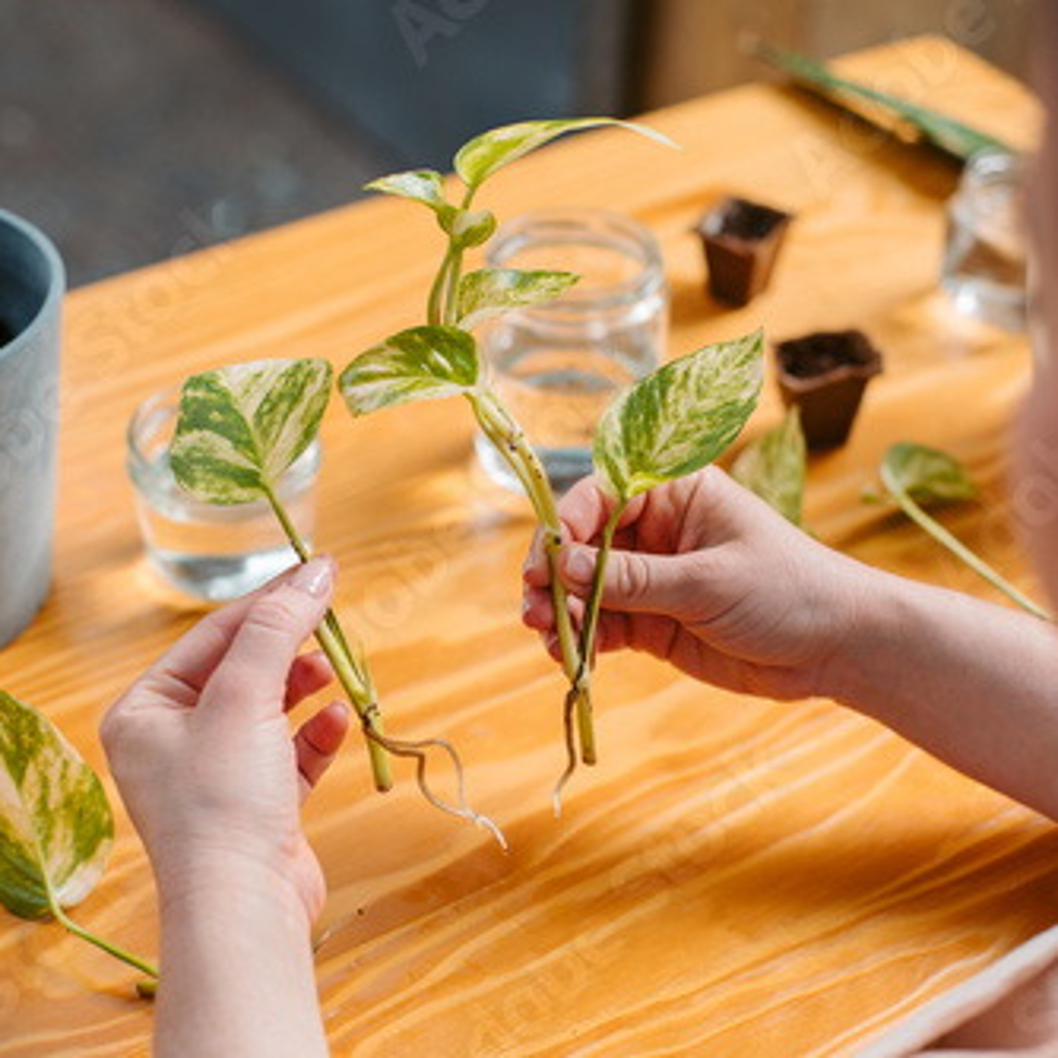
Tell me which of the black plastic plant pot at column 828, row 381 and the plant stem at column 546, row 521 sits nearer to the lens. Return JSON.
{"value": "plant stem"}
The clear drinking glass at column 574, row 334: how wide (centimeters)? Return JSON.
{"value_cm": 7.4}
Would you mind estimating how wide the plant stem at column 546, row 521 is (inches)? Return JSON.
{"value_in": 0.3}
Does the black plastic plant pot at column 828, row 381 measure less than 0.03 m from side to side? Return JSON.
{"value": false}
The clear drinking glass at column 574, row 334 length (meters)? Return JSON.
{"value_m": 0.122}
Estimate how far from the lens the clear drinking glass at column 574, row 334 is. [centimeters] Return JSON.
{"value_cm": 100.1}
